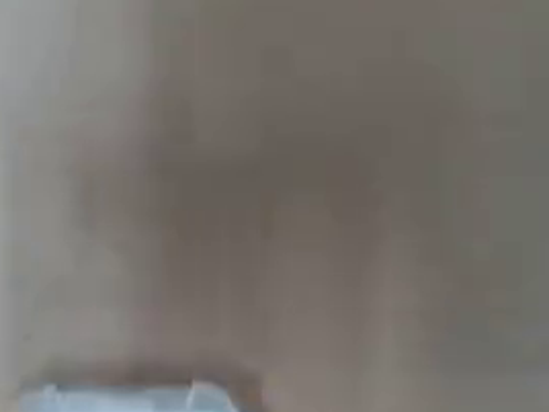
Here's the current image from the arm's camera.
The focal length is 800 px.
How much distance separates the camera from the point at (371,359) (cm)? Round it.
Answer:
approximately 32cm
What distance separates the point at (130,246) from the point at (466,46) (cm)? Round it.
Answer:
approximately 15cm
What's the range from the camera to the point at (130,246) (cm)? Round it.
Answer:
approximately 29cm
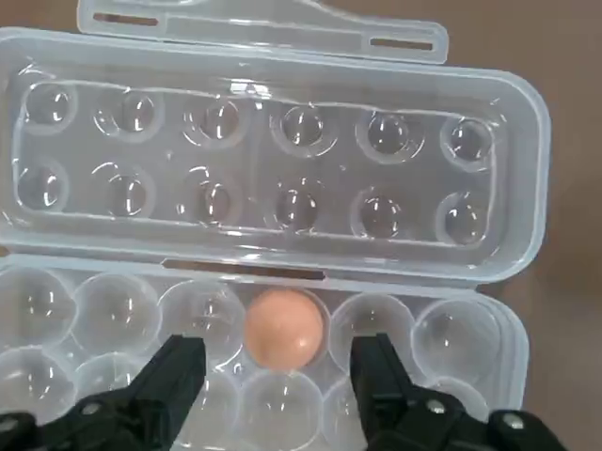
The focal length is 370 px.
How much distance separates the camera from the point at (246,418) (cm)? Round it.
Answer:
approximately 21cm
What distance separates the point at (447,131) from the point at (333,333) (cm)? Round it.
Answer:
approximately 13cm
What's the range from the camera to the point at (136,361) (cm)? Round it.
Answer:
approximately 21cm
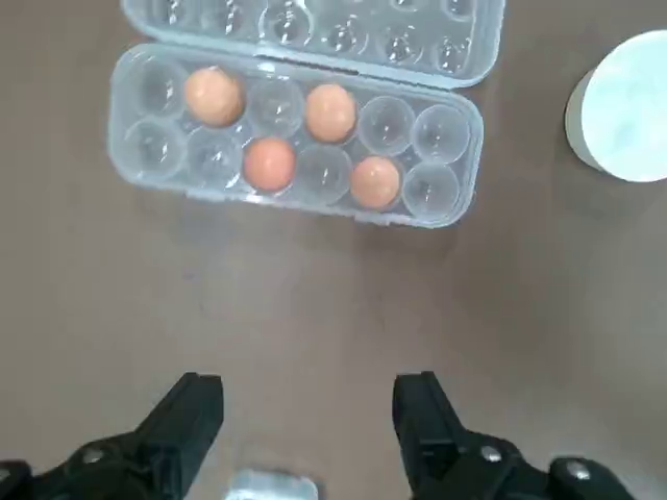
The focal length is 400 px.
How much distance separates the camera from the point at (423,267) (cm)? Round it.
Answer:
approximately 39cm
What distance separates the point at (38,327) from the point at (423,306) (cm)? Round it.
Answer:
approximately 38cm
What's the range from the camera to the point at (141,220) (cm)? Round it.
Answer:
approximately 37cm
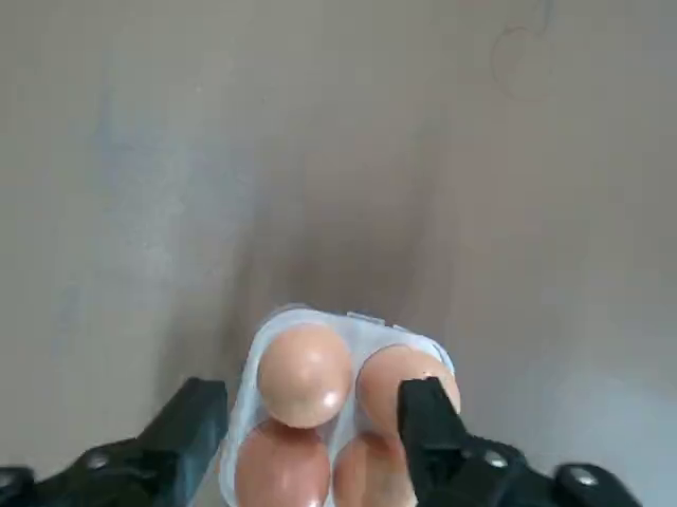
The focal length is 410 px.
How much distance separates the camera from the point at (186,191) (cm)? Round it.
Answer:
approximately 21cm
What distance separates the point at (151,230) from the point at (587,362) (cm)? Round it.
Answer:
approximately 28cm
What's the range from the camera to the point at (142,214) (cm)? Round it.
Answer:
approximately 21cm
